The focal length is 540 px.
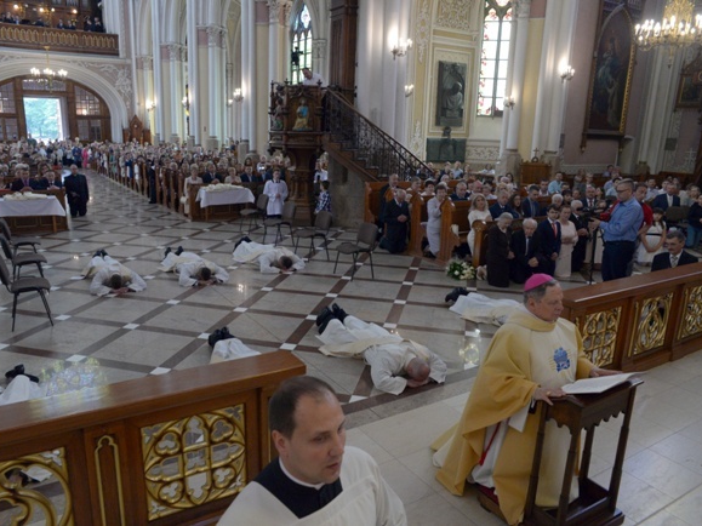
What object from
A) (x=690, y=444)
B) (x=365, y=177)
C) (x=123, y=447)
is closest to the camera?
(x=123, y=447)

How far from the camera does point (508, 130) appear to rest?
16.1 metres

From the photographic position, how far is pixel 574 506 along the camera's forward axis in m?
3.04

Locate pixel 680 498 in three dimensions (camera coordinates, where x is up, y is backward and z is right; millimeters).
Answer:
(-1448, -3359, 2023)

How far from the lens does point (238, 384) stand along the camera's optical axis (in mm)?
2518

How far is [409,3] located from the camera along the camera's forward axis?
14608 millimetres

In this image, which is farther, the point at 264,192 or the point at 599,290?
the point at 264,192

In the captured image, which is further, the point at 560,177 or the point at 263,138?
the point at 263,138

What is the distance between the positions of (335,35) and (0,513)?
1449 centimetres

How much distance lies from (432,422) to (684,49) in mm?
17663

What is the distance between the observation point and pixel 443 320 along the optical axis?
6.92 metres

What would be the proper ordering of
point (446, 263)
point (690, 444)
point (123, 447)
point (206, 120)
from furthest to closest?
point (206, 120), point (446, 263), point (690, 444), point (123, 447)

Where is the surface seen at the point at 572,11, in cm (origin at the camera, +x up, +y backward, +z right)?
(689, -1490, 607)

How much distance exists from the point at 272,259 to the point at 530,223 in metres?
4.17

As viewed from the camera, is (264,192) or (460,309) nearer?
(460,309)

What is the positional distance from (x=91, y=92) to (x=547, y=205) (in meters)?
31.1

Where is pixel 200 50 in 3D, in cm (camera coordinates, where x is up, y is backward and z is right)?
(900, -2261, -636)

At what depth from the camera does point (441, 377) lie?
5.12m

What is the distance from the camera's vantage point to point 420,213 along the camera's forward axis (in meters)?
10.4

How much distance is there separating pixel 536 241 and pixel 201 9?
19272mm

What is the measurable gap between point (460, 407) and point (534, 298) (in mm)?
1832

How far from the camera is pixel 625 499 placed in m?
3.33

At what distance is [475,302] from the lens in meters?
7.06
